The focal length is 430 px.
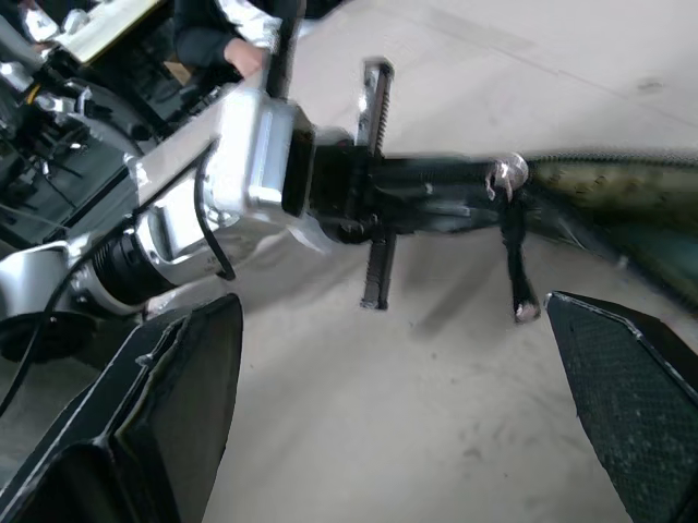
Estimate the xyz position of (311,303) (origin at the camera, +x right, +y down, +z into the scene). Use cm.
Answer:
(-2.3, 2.9, 30.2)

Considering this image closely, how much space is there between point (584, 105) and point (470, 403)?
0.697 ft

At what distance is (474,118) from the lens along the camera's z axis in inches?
12.85

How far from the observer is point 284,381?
274 mm

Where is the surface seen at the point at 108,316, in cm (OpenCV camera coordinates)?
(-17.8, 4.1, 32.3)

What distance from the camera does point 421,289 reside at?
0.264 m

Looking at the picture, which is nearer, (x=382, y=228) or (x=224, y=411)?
(x=224, y=411)

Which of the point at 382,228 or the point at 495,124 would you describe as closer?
the point at 382,228

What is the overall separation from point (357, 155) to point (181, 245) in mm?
148

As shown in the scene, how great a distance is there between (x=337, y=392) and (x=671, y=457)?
0.662 feet

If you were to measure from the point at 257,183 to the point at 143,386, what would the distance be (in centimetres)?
10.9

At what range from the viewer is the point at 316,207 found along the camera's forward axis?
19.7 centimetres

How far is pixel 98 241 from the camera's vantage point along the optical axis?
306mm

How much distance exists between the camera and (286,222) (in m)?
0.183

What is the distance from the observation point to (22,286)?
296mm

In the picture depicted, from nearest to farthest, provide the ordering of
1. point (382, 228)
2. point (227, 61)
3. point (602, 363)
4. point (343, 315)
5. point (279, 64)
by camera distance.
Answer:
point (602, 363) → point (279, 64) → point (382, 228) → point (343, 315) → point (227, 61)

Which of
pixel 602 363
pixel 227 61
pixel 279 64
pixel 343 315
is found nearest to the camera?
pixel 602 363

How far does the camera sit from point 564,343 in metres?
0.093

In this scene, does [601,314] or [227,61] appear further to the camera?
[227,61]

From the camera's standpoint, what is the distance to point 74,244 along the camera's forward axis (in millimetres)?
318

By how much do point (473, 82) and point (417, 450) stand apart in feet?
0.945

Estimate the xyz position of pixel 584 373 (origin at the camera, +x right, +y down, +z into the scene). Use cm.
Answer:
(4.8, 2.2, 8.6)

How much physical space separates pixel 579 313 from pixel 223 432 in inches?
2.95
